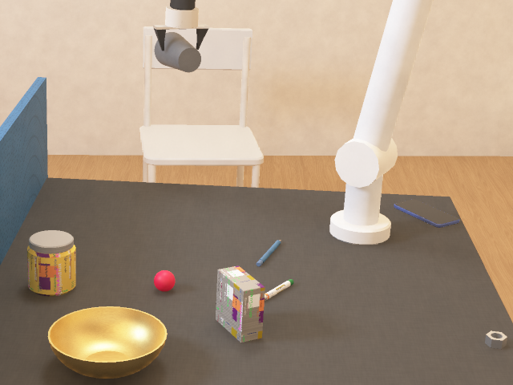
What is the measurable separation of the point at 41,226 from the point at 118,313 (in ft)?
1.740

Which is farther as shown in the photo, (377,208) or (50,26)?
(50,26)

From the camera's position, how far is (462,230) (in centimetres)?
238.3

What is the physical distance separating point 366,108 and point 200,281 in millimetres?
500

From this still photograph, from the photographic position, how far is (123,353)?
1777 millimetres

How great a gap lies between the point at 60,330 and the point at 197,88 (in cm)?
354.4

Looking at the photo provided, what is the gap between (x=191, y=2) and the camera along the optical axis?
2356mm

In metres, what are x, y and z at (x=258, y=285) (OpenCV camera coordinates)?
(0.003, 0.159, 1.827)

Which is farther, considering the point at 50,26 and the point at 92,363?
the point at 50,26

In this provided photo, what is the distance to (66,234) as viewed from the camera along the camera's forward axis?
199.0cm

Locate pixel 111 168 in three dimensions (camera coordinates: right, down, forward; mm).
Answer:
(-691, -112, 5091)

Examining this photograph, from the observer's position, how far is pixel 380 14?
5.232 meters

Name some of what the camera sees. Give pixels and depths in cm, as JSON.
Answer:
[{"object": "bowl", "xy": [107, 341], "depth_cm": 179.8}, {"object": "pen", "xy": [268, 253], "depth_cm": 218.5}]

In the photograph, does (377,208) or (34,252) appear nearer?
(34,252)

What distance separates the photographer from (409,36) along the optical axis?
2.116m

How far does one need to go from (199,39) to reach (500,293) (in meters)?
2.031

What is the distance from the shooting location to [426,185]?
5.102 m

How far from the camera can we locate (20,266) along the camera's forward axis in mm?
2083
